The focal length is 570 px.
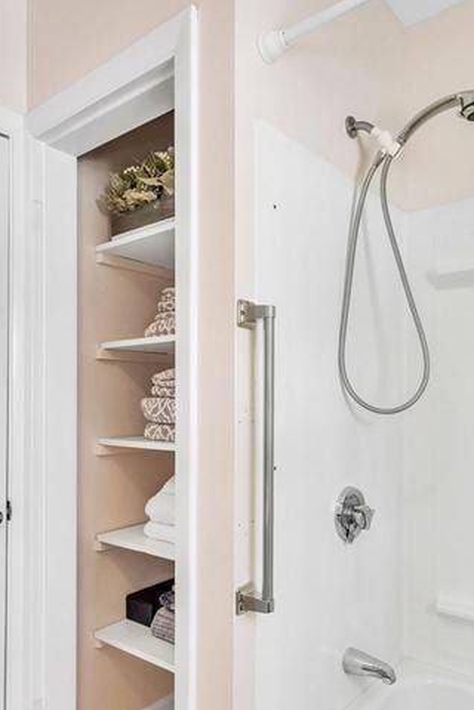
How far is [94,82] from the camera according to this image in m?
1.58

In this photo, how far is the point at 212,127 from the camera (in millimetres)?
1254

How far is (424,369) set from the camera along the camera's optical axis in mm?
1589

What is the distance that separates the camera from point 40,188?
1.80 m

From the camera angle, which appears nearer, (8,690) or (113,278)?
(8,690)

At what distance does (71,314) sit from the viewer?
6.03 feet

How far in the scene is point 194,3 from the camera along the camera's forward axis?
1326 mm

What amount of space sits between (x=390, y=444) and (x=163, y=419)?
0.72m

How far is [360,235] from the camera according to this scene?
1618 millimetres

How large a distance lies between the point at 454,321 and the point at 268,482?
2.94 ft

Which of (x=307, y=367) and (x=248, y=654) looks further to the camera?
(x=307, y=367)

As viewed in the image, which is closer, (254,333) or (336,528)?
(254,333)

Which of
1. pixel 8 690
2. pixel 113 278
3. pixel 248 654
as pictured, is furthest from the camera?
pixel 113 278

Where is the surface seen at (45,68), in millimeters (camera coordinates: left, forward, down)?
(562, 1775, -839)

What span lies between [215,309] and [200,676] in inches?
31.4

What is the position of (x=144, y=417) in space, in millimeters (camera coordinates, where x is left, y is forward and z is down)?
(344, 2126, 241)

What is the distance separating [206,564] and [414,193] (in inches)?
52.4

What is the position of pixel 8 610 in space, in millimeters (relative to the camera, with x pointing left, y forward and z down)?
(687, 1677, 772)

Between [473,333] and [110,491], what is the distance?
132 cm

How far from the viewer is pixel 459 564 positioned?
5.39 ft

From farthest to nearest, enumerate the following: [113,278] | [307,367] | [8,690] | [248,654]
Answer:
[113,278]
[8,690]
[307,367]
[248,654]

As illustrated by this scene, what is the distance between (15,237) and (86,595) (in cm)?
118

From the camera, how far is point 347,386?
1.43 metres
